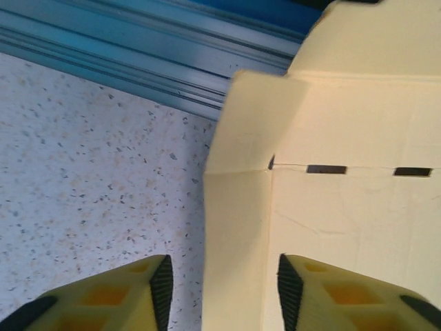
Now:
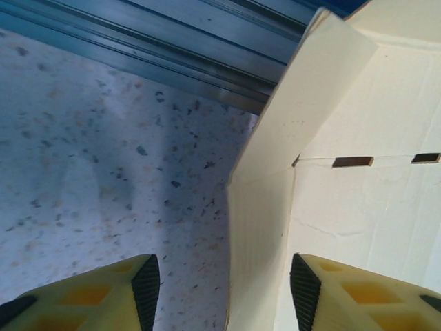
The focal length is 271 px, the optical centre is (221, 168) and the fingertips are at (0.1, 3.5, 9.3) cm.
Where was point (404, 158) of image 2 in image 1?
[383, 170]
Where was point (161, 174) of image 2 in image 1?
[185, 173]
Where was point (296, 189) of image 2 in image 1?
[274, 187]
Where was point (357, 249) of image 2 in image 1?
[342, 249]
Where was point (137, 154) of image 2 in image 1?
[170, 158]
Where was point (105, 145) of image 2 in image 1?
[151, 152]
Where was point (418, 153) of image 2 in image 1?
[399, 166]
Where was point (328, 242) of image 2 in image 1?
[310, 237]
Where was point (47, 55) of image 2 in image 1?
[123, 98]
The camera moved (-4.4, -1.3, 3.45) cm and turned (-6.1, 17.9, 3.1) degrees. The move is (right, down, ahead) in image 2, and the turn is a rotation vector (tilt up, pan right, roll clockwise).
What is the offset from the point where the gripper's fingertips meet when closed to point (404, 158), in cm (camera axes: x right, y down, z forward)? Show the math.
Match in image 1: (383, 170)
Lens distortion: small
Corrected for the turn = (383, 170) rotated by (6.1, -17.9, -3.1) degrees = (283, 137)
Parallax in x = 283 - 404 = -121 px
Pixels from centre = 283 - 221 = 62 px
Depth = (focal length * move right - pixels from centre * move ahead) / parallax = (271 * (-4.4) - 62 * 3.45) / (-121) = (-1192.4 - 213.9) / (-121) = -1406.3 / (-121) = 11.6 cm
Right of the camera = (x - centre x) * depth / focal length = (404 - 221) * 11.6 / 271 = 7.8 cm
Down from the camera = (y - centre y) * depth / focal length = (158 - 168) * 11.6 / 271 = -0.4 cm
Offset = (right, down, depth) - fingertips = (7.8, -0.4, 11.6) - (0.1, 3.5, 9.3) = (7.7, -3.9, 2.3) cm
If I closed now, would that point be between the fingertips? no
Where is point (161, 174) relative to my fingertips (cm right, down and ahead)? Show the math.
Match in image 1: (185, 173)
Lens distortion: small
Corrected for the turn = (185, 173) rotated by (6.1, -17.9, -3.1) degrees = (91, 148)
Parallax in x = 91 - 161 = -70 px
Pixels from centre = 91 - 221 = -130 px
Depth = (focal length * move right - pixels from centre * move ahead) / parallax = (271 * (-4.4) - (-130) * 3.45) / (-70) = (-1192.4 - (-448.5)) / (-70) = -743.9 / (-70) = 10.6 cm
Right of the camera = (x - centre x) * depth / focal length = (161 - 221) * 10.6 / 271 = -2.3 cm
Down from the camera = (y - centre y) * depth / focal length = (174 - 168) * 10.6 / 271 = 0.2 cm
Offset = (right, down, depth) - fingertips = (-2.3, 0.2, 10.6) - (0.1, 3.5, 9.3) = (-2.4, -3.3, 1.3) cm
If I closed now, would that point be between the fingertips? no
